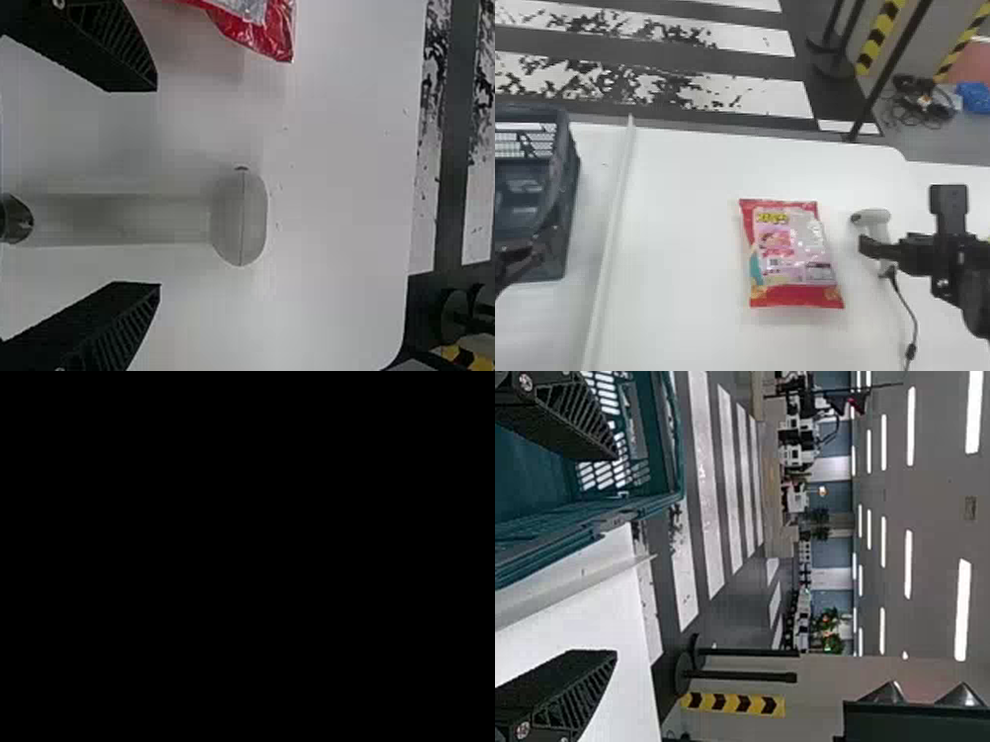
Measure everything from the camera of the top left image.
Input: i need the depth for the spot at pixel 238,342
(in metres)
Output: Approximately 0.303 metres
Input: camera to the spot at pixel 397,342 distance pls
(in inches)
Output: Approximately 16.5 inches
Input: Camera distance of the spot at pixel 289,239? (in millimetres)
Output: Approximately 325 millimetres
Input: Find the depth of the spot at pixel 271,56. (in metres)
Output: Approximately 0.267 metres
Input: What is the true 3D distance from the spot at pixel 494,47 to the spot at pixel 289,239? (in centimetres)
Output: Approximately 251.4 centimetres
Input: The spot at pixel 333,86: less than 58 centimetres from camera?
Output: Yes
